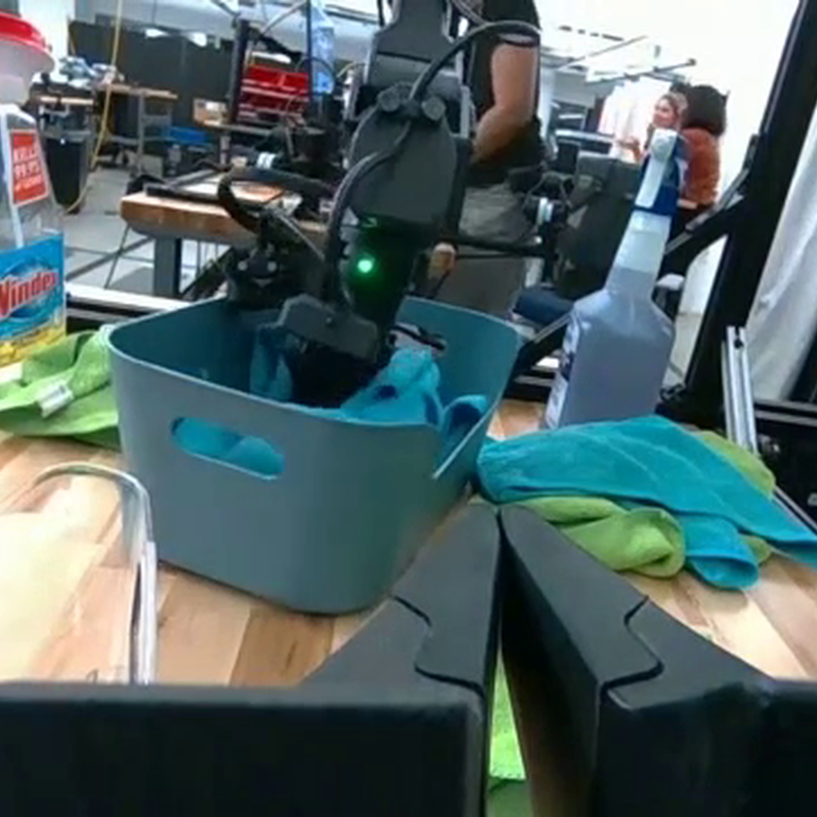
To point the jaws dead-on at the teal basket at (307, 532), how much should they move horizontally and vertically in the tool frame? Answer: left 0.076 m, down 0.127 m
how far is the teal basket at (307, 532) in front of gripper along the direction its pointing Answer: 0.232 m
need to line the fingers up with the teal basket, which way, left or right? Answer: left
